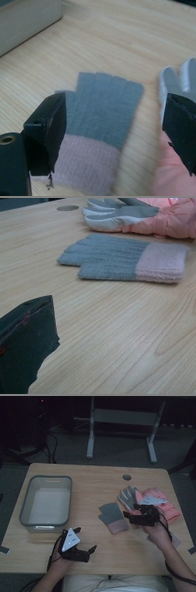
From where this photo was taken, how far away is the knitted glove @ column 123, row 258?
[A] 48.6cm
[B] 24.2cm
B
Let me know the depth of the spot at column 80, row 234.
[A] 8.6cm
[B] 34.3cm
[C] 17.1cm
B
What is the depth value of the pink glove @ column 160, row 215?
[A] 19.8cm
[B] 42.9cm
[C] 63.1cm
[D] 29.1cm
D
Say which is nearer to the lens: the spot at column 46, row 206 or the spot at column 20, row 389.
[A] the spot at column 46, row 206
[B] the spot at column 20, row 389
B
